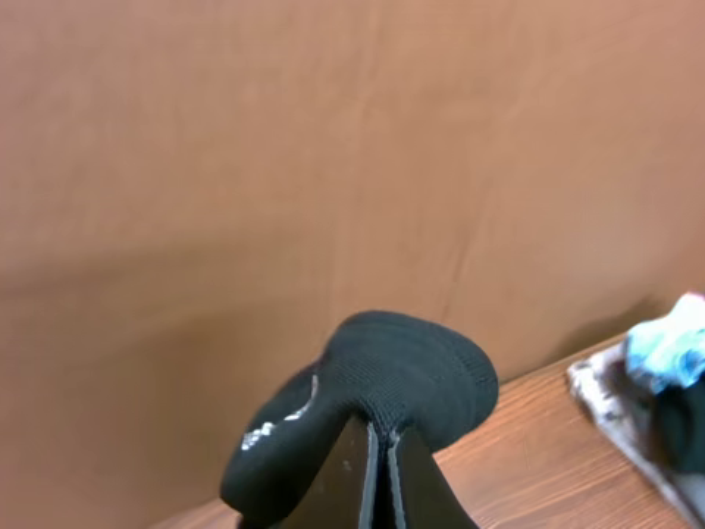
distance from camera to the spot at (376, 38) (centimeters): 24.8
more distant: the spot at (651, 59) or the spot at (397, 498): spot at (651, 59)
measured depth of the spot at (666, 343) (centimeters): 53.8
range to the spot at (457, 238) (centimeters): 40.6
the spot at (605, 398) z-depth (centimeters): 62.5
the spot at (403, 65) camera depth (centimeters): 26.7
